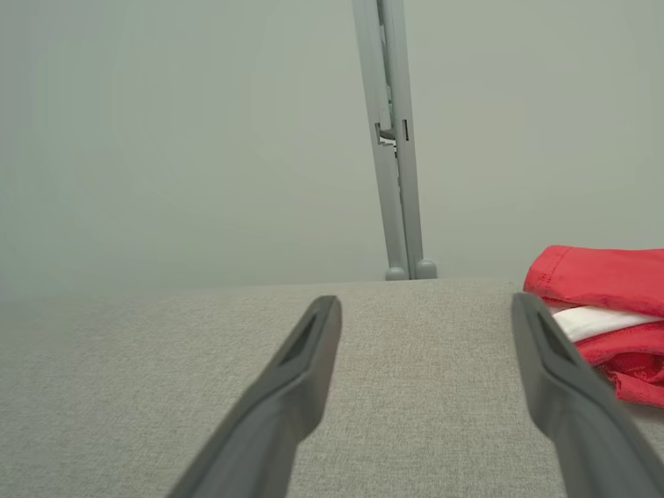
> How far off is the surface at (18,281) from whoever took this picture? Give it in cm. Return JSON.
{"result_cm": 98.7}
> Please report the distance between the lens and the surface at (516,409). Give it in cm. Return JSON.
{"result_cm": 26.2}
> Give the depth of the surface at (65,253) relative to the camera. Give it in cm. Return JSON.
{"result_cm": 93.3}
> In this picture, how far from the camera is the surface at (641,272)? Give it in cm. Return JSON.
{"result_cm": 27.9}
